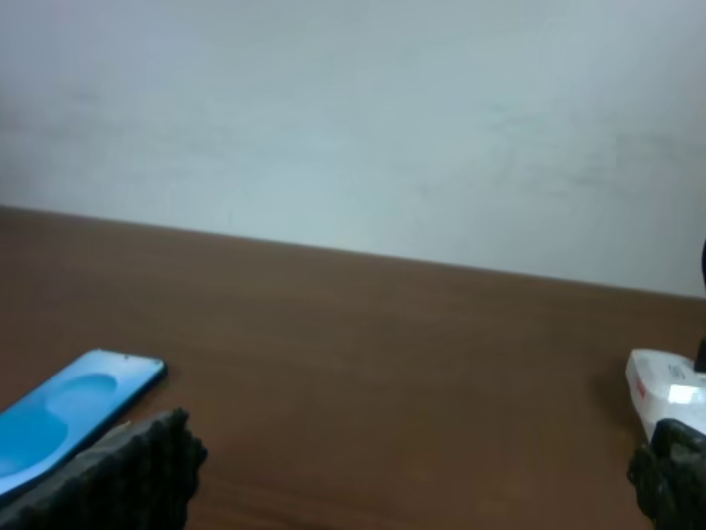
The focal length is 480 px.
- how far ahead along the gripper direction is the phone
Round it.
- 7 inches
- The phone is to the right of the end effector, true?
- no
